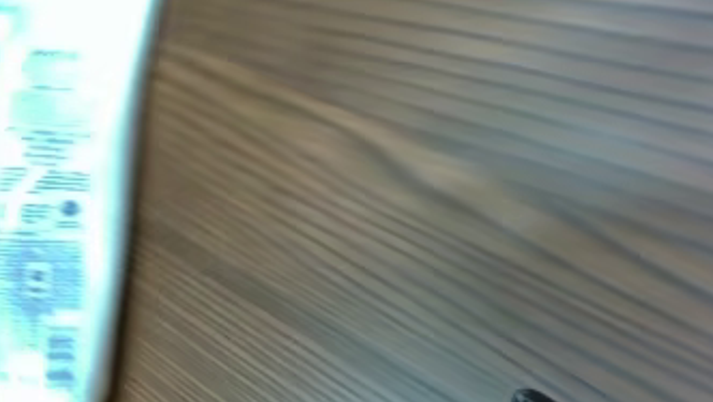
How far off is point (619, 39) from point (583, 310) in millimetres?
81

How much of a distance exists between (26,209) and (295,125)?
112 millimetres

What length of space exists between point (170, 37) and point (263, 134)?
0.060 meters

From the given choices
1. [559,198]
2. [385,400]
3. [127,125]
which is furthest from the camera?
[127,125]

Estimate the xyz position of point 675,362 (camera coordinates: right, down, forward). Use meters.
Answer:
(0.088, 0.045, 0.219)

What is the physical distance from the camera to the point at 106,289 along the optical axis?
278 millimetres

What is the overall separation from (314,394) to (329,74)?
0.118 meters

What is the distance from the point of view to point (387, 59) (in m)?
0.243

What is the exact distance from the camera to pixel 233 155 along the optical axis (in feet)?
0.884

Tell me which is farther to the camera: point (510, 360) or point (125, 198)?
point (125, 198)

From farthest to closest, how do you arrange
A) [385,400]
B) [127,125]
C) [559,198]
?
1. [127,125]
2. [385,400]
3. [559,198]

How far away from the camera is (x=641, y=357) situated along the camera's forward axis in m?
0.223

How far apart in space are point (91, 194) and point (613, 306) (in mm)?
188

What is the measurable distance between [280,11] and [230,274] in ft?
0.339

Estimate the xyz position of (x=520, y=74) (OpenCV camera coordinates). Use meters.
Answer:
(0.049, -0.040, 0.228)

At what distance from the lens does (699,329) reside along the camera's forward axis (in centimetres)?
21.6

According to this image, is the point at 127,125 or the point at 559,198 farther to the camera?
the point at 127,125

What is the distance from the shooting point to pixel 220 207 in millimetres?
273

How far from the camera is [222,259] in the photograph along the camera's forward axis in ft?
0.902

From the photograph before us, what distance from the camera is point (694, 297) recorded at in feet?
0.709

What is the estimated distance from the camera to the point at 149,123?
0.284 metres

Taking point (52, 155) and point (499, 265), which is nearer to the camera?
point (499, 265)

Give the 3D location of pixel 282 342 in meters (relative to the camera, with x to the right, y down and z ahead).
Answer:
(-0.029, 0.054, 0.268)
